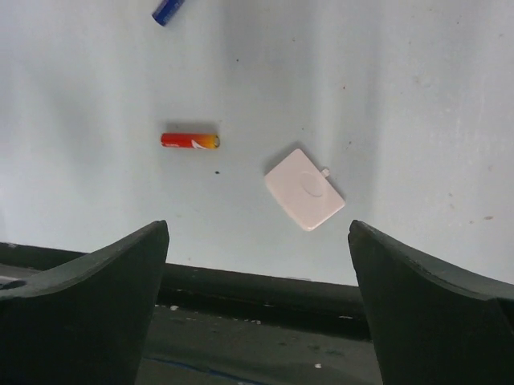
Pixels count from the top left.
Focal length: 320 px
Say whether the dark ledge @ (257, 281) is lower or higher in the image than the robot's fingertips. In the image, the dark ledge @ (257, 281) appears lower than the robot's fingertips.
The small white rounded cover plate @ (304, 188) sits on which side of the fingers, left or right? Right, judging by the image.
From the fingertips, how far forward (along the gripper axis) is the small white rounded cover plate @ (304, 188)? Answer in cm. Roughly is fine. 6 cm more.
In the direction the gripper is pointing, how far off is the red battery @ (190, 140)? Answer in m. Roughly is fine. Roughly 0.09 m ahead of the tips.
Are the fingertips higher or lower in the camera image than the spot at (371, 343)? In the camera image, the fingertips appear higher than the spot at (371, 343).
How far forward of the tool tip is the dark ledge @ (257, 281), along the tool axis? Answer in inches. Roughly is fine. That'd be 1 in.
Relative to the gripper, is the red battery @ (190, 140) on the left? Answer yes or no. yes
